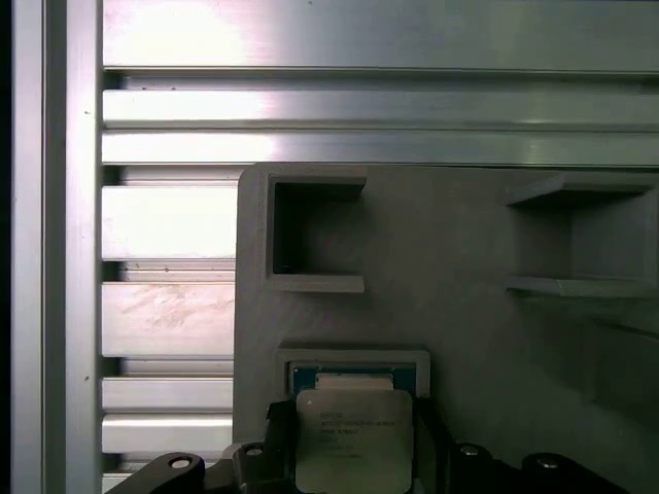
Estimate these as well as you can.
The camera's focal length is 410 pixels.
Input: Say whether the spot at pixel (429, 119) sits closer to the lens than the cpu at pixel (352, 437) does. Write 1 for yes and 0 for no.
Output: 0
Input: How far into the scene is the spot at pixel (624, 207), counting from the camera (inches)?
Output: That's 5.3in.
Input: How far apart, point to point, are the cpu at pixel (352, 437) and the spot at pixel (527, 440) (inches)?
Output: My estimate is 3.0in.
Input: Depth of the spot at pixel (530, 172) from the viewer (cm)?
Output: That's 16.5cm.
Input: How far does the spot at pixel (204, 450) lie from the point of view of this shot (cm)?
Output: I'd estimate 16.5cm.
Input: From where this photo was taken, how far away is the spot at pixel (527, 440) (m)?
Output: 0.164m from the camera.
